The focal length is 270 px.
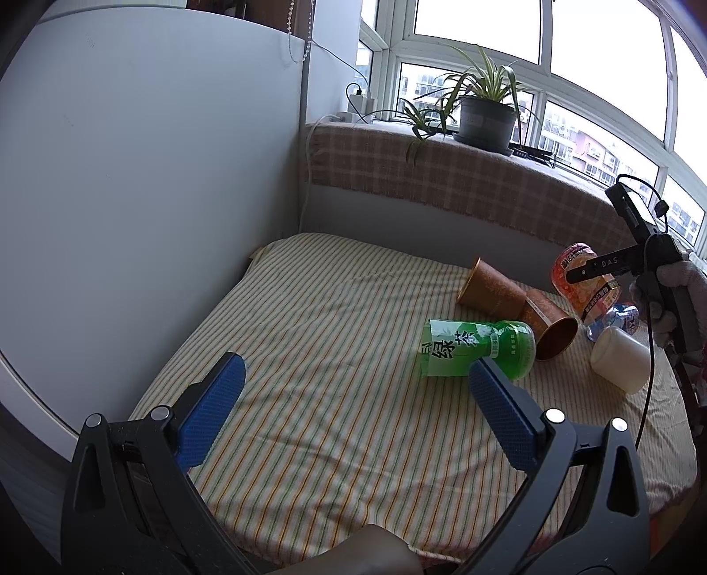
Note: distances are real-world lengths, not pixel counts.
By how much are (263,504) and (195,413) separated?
5.92 inches

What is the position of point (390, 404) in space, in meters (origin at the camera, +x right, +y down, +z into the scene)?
(0.033, 0.114, 0.234)

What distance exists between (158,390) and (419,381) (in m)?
0.273

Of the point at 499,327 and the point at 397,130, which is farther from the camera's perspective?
the point at 397,130

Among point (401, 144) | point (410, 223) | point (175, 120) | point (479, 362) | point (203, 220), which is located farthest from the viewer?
point (410, 223)

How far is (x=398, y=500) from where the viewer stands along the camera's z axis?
0.526 feet

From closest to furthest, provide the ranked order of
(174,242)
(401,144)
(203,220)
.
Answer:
1. (174,242)
2. (203,220)
3. (401,144)

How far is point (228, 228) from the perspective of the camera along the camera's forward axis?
1.297ft

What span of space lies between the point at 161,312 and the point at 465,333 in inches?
14.42

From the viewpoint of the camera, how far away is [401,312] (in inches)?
13.36

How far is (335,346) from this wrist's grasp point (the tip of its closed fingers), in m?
0.162

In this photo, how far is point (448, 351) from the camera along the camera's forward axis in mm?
232

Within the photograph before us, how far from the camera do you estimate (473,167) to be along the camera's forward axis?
0.440m

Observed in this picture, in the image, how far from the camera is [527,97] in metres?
0.813

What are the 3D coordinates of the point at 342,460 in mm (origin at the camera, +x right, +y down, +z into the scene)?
(-10, 144, 185)

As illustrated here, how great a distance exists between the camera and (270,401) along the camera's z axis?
0.224 meters

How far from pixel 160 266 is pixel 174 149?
0.478 ft

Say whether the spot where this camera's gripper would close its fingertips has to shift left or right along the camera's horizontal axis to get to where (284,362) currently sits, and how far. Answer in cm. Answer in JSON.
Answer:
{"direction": "left", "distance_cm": 7.1}

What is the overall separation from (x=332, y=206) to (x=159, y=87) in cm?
42.9

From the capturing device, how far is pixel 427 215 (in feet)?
1.708

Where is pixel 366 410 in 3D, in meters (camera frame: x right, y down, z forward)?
(0.011, 0.117, 0.228)

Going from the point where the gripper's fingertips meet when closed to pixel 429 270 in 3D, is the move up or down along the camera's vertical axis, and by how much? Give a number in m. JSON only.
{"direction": "up", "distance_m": 0.052}

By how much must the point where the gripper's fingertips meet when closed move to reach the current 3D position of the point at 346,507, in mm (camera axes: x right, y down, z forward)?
(-6, 131, 19)

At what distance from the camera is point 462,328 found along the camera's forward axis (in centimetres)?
24.5

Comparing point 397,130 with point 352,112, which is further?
point 352,112

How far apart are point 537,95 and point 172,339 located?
1.457 m

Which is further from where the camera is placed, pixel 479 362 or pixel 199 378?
pixel 199 378
